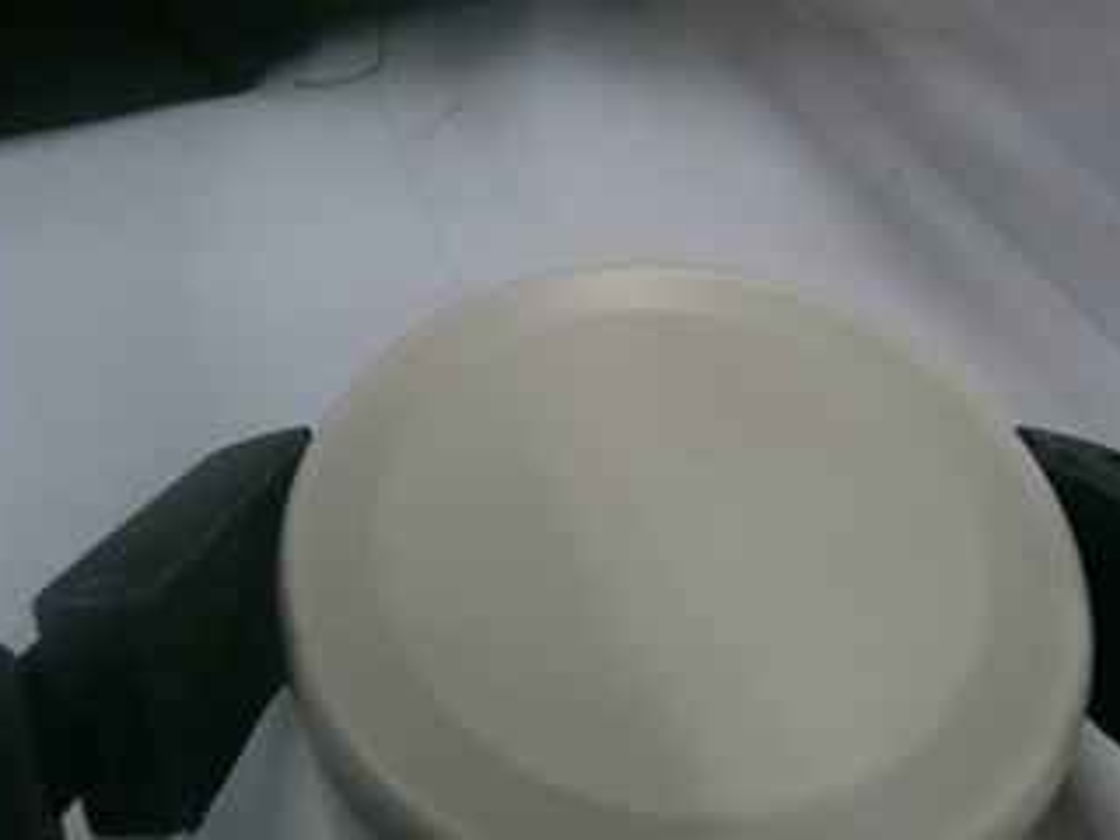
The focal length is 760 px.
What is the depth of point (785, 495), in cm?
7.7
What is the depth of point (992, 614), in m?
0.070
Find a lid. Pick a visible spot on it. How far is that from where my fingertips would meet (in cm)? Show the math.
Where the fingertips would meet: at (646, 478), depth ≈ 11.2 cm
Lid: at (687, 596), depth ≈ 7.1 cm
Ahead = object depth - fingertip depth = 7.1 - 11.2 = -4.1 cm
Right of the fingertips ≈ 0.1 cm
Down from the fingertips ≈ 0.8 cm
Straight-line distance = √(ahead² + right² + down²) = √((-4.1)² + 0.1² + 0.8²) = 4.2 cm
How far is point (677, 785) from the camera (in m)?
0.061
